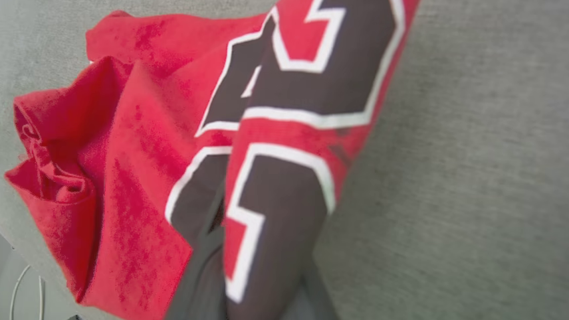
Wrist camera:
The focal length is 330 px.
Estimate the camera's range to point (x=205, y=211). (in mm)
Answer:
95 millimeters
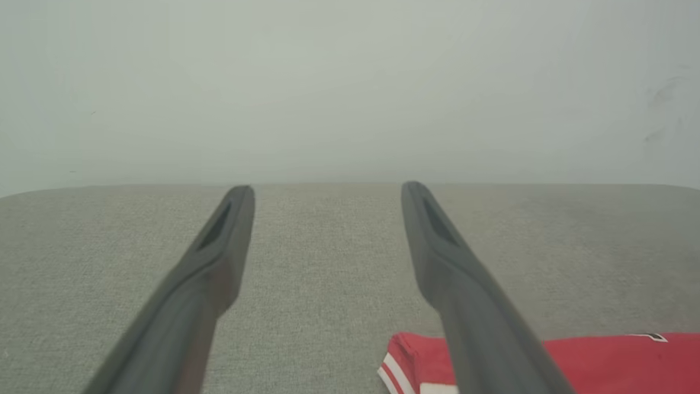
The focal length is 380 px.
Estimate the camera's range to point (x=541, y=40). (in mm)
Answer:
630 millimeters
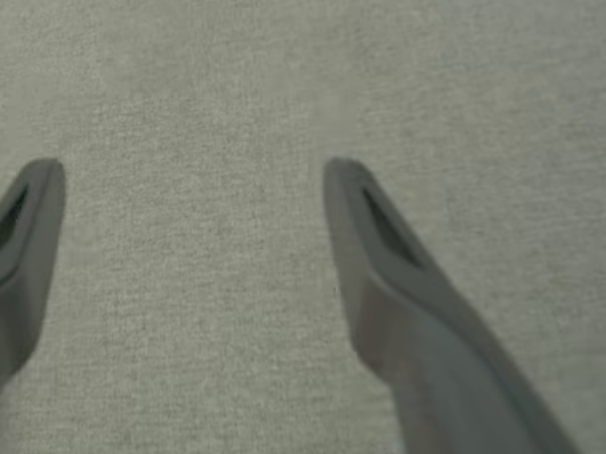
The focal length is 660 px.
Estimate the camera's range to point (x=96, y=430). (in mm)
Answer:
223 millimeters
